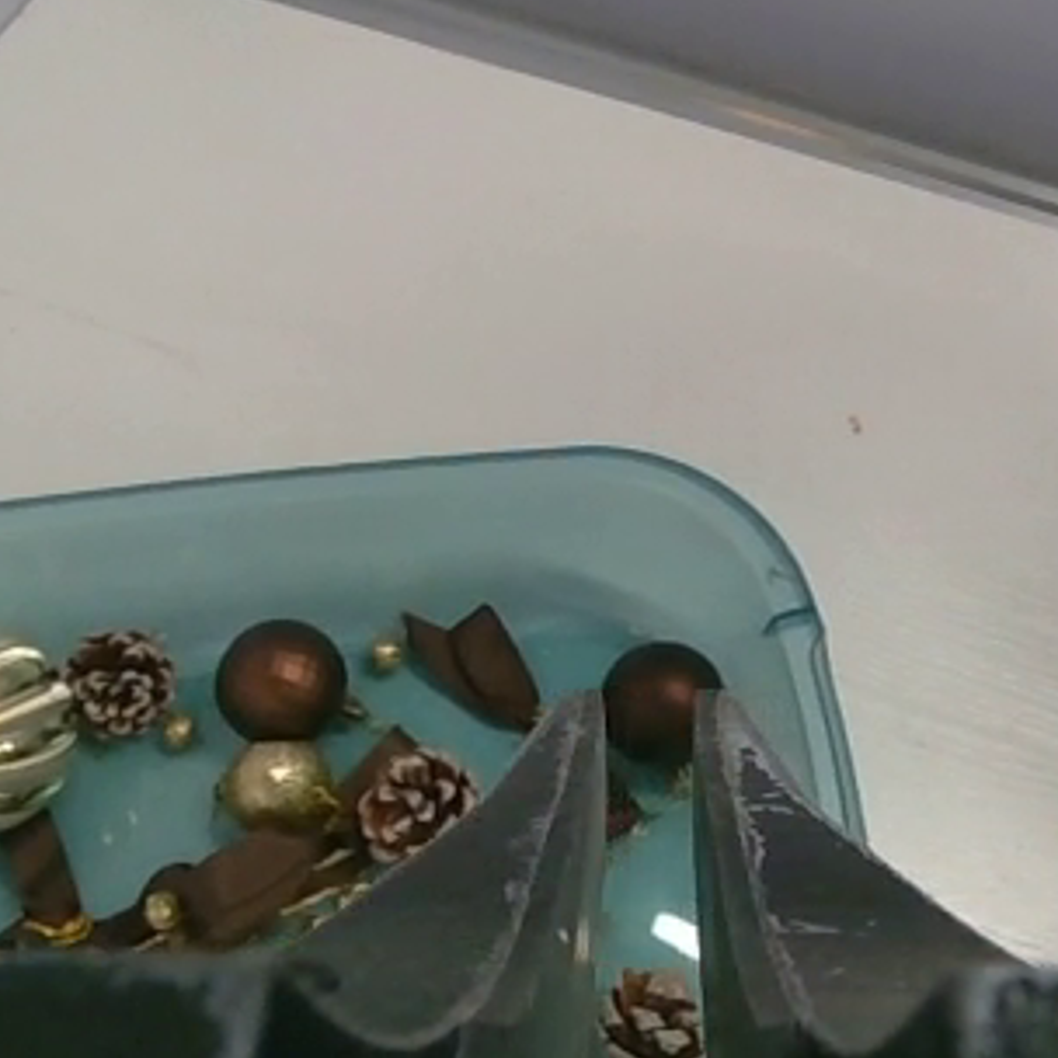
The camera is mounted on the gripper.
If the wrist rolled 180 degrees so the camera is upside down, would the pine cone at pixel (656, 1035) show up to the left or right of the brown ball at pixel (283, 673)? Return JSON.
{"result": "left"}
Suppose the brown ball stays put and the pine cone gets nudged away from it. Seen from the camera, does the pine cone slide right or left? Return JSON.
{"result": "right"}
After applying np.flipud to the image, which would appear higher, the pine cone or the brown ball? Return JSON.
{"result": "the pine cone"}
